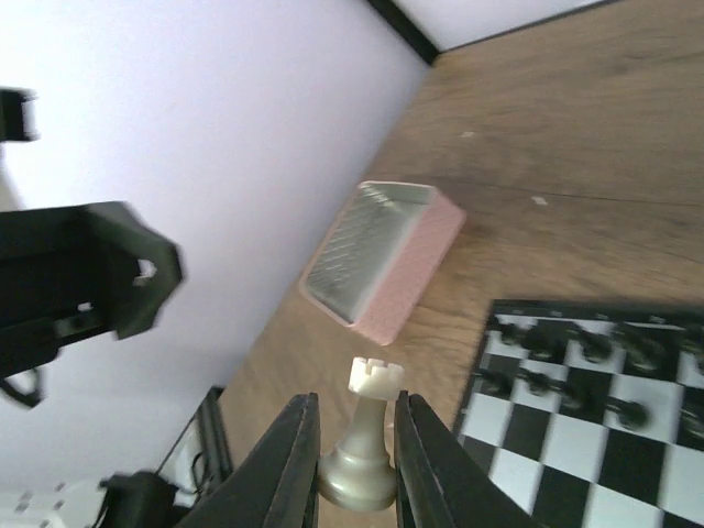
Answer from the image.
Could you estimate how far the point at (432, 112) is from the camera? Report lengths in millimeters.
642 mm
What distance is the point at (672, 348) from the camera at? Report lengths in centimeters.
23.6 cm
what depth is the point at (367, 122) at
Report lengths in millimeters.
778 mm
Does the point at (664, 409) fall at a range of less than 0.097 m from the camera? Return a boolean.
false
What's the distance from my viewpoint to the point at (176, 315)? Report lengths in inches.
28.8 in
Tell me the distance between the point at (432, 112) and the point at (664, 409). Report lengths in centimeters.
51.8 cm
